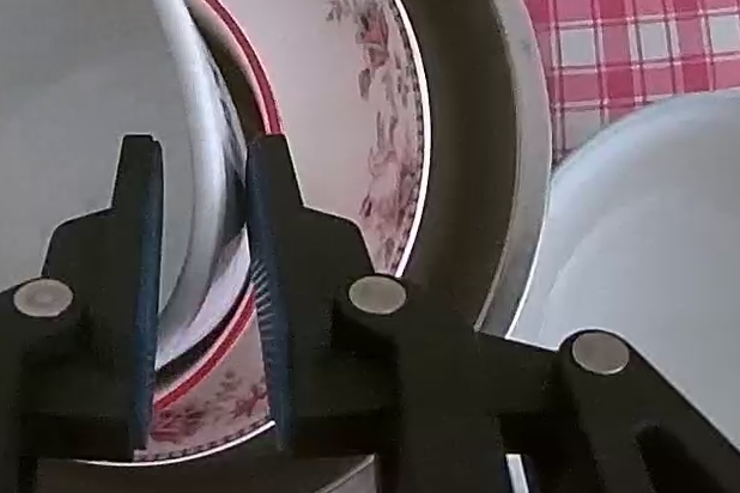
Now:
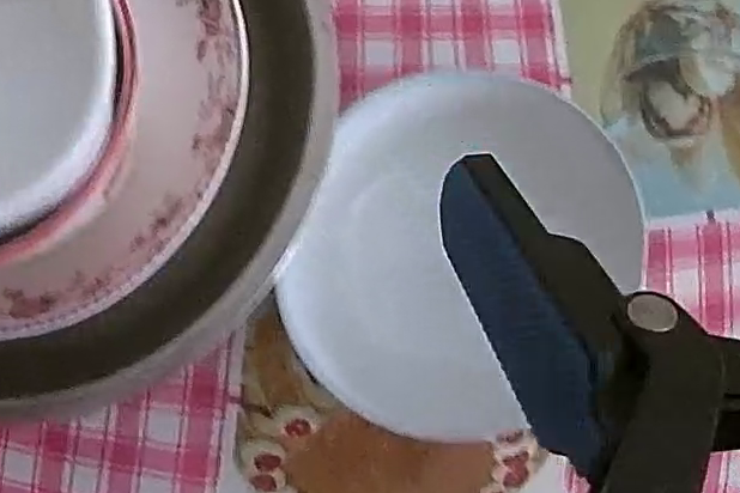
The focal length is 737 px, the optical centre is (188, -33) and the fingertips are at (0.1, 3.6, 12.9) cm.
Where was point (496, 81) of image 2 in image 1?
[722, 102]
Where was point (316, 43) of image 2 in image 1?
[518, 75]
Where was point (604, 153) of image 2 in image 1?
out of view
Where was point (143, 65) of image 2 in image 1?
[286, 113]
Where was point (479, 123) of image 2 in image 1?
[711, 156]
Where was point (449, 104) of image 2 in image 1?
[674, 139]
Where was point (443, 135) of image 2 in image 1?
[672, 171]
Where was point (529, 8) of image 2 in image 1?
out of view
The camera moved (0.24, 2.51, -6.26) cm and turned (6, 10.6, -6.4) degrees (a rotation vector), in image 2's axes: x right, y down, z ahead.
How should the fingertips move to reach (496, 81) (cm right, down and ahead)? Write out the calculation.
Same point in image 1: (722, 102)
Lens distortion: too large to triangulate
Depth ≈ 21.7 cm
Right of the camera ≈ 9.7 cm
Down from the camera ≈ 3.6 cm
From the fingertips = (right, down, depth) − fingertips = (9.7, 3.6, 21.7) − (0.1, 3.6, 12.9) = (9.6, 0.0, 8.8) cm
Between the fingers? no
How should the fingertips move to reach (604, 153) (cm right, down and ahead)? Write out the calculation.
Same point in image 1: out of view, so can't triangulate
Depth ≈ 19.7 cm
Right of the camera ≈ 12.9 cm
Down from the camera ≈ 5.8 cm
From the fingertips = (right, down, depth) − fingertips = (12.9, 5.8, 19.7) − (0.1, 3.6, 12.9) = (12.8, 2.2, 6.8) cm
Between the fingers? no
